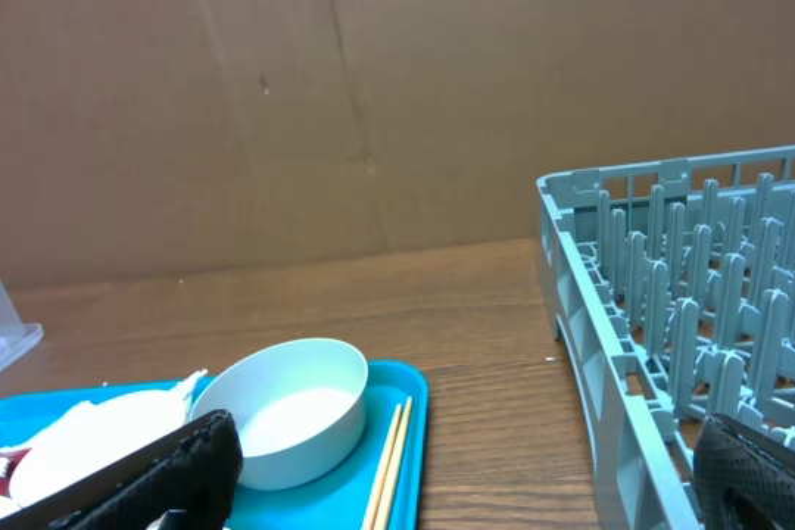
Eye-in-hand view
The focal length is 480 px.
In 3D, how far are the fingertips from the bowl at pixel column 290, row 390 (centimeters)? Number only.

31.9

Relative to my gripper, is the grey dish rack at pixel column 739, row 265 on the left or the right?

right

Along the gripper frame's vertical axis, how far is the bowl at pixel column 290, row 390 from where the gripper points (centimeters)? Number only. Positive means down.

17.6

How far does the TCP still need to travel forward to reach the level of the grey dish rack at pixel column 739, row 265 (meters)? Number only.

0.223

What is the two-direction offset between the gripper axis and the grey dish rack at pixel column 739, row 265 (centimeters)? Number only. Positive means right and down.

[18.5, 6.5]

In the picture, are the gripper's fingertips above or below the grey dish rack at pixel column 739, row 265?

below

